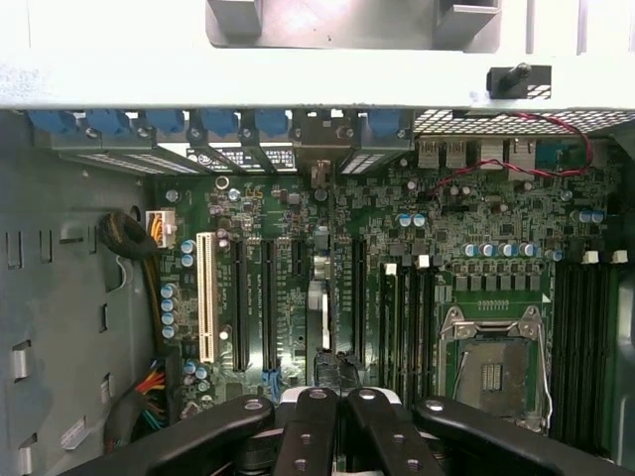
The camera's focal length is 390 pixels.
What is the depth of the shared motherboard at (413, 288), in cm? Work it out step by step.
Actual size ≈ 31.4 cm
Endpoints: (161, 278), (609, 296)
Size in the image = sqrt((609 - 161)^2 + (296 - 278)^2) = 448 px
Distance from the camera = focal length * actual size / size in the image = 390 * 31.4 / 448 = 27.3 cm
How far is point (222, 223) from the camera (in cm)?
26.5
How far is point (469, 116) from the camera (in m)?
0.135
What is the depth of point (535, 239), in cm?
27.1
